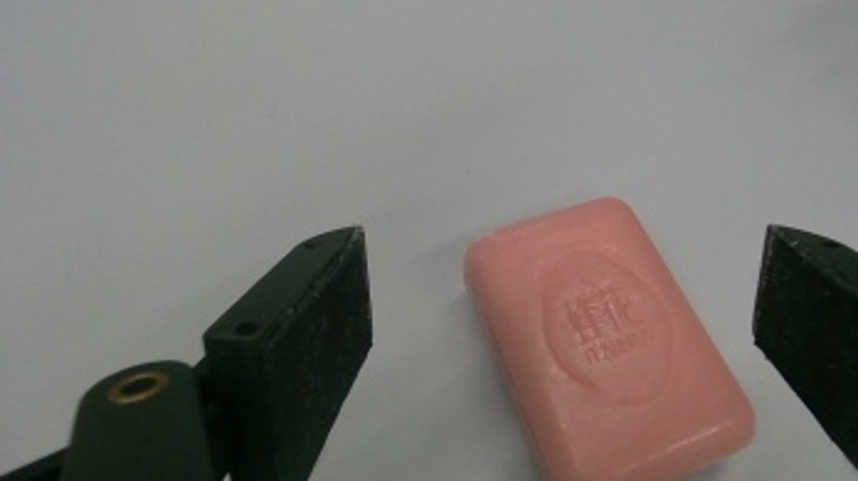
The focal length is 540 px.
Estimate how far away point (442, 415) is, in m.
0.15
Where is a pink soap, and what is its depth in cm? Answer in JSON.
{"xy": [632, 405], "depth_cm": 12.6}
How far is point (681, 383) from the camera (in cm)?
13.0
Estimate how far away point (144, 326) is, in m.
0.16
